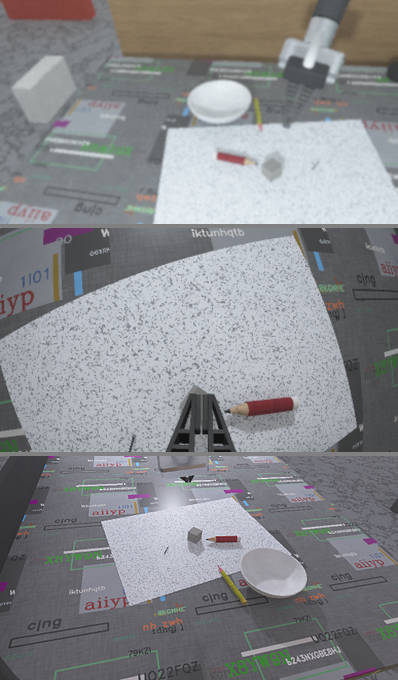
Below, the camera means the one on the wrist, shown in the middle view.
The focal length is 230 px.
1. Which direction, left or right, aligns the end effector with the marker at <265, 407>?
right
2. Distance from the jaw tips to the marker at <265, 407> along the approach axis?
9.4 centimetres
